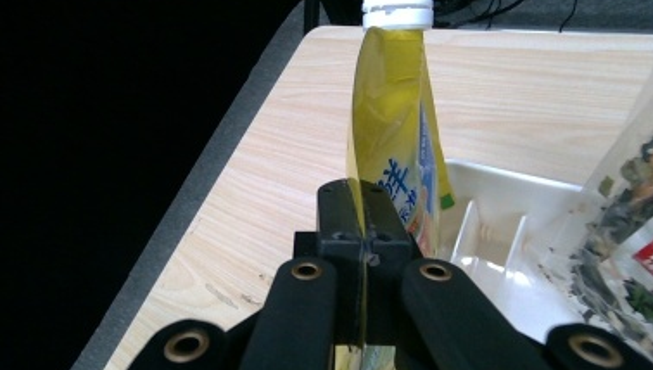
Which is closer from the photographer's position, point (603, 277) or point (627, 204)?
point (627, 204)

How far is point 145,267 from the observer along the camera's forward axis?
1.27m

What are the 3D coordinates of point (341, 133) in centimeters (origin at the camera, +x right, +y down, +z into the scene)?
(1.5, -5.4, 39.6)

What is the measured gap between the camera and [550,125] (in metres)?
0.32

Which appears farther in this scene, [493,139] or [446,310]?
[493,139]

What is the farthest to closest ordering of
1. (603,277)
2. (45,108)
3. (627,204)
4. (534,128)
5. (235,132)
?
(235,132), (45,108), (534,128), (603,277), (627,204)

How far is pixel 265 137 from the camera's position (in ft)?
1.43

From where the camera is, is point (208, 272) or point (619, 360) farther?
point (208, 272)

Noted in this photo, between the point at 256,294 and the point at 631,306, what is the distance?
0.27 metres

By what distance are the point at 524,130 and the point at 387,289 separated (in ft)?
0.96

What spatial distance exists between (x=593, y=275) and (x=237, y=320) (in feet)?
0.89

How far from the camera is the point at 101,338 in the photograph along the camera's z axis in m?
1.21

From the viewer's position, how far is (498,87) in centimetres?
35.1

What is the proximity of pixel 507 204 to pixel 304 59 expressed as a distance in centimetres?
32.4

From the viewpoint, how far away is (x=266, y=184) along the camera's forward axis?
40.2 centimetres

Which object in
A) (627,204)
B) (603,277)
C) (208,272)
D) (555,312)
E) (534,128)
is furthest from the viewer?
(208,272)

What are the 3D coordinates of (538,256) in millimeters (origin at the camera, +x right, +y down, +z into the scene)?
(135, 46, 245)

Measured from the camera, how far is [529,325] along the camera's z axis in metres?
0.26

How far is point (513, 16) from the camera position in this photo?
3.932 feet

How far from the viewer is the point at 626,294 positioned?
183mm

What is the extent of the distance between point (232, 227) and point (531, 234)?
273 millimetres

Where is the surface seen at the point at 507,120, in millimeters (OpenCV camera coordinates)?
(157, -57, 333)

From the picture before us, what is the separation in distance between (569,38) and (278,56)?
1.28 m
